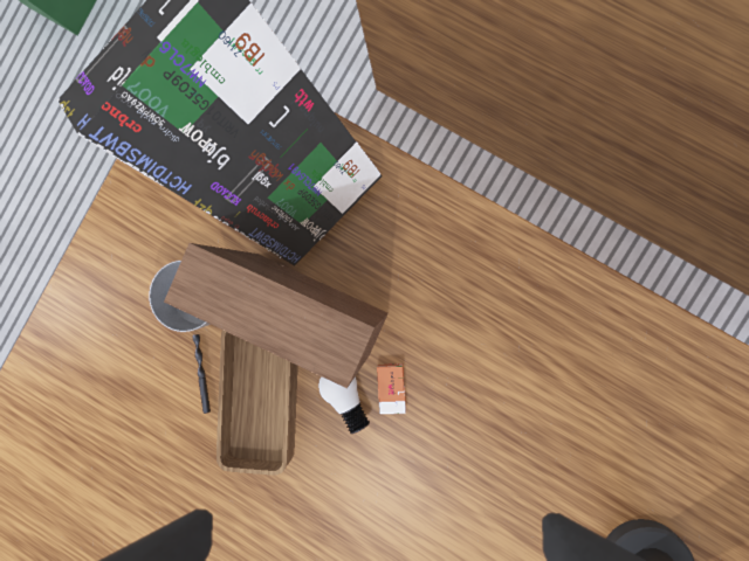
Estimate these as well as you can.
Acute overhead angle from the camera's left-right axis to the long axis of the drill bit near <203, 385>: 82°
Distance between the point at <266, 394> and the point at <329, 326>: 21.6cm
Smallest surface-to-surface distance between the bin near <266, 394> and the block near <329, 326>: 0.5cm
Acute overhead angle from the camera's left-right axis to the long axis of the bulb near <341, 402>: 62°
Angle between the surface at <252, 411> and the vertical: 90°
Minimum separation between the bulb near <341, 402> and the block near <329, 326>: 2.0cm
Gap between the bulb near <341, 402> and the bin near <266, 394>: 3.1cm
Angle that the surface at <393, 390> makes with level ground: 0°
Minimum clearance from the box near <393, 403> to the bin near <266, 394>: 9.4cm
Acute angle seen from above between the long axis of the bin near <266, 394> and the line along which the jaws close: 88°
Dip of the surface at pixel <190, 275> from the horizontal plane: 0°
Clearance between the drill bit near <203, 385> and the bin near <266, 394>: 2.2cm
